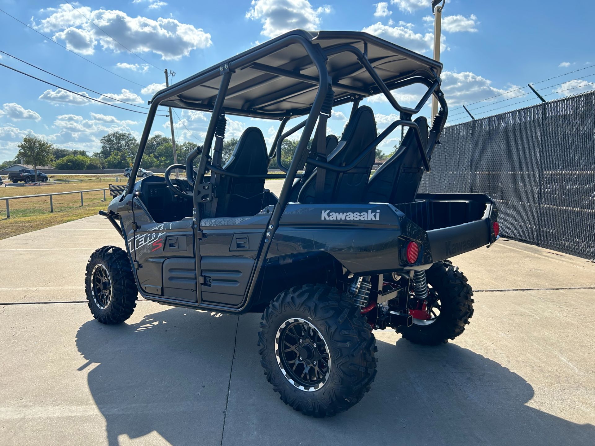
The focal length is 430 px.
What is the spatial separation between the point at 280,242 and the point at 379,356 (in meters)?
1.47

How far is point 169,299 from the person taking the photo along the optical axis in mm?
3748

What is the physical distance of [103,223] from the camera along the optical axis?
1253cm

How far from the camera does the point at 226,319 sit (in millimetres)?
4523

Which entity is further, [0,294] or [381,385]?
[0,294]

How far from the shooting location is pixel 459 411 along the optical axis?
2.75 meters

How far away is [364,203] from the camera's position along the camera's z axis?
2670 millimetres

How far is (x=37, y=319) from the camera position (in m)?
4.53

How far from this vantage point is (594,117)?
21.4ft

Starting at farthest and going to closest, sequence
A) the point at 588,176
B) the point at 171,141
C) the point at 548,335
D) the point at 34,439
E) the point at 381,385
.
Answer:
the point at 171,141, the point at 588,176, the point at 548,335, the point at 381,385, the point at 34,439

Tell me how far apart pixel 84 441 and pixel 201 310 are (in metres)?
1.28

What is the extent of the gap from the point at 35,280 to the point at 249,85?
4422 mm

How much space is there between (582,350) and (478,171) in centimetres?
659

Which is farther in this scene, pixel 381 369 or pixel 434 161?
pixel 434 161

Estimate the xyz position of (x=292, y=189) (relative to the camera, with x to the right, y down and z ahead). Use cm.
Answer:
(-4, -24, 298)

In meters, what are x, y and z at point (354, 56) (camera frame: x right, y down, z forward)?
(0.41, -1.21, 3.10)

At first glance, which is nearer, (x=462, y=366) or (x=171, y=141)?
(x=462, y=366)

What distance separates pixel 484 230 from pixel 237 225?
1.78m

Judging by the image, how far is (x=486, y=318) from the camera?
4375mm

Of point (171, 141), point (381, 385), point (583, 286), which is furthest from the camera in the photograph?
point (171, 141)

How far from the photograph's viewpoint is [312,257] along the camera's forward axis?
303 cm

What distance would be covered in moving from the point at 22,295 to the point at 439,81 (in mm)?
5374

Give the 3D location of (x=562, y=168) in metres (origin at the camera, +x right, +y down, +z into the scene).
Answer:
(4.48, -0.93, 7.20)
